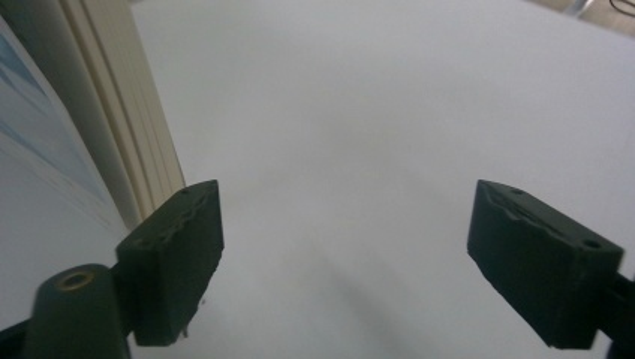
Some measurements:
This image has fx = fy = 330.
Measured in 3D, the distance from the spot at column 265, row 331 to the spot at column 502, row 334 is 11 centimetres.
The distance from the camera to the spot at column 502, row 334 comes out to 15 centimetres.
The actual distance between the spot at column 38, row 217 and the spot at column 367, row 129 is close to 19 centimetres.
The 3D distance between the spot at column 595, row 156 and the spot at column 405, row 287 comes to 15 centimetres.
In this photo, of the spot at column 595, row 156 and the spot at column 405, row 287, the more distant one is the spot at column 595, row 156.
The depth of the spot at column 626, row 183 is 19 centimetres.
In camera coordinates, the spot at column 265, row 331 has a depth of 15 centimetres.
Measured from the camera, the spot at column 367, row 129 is 21 centimetres away.
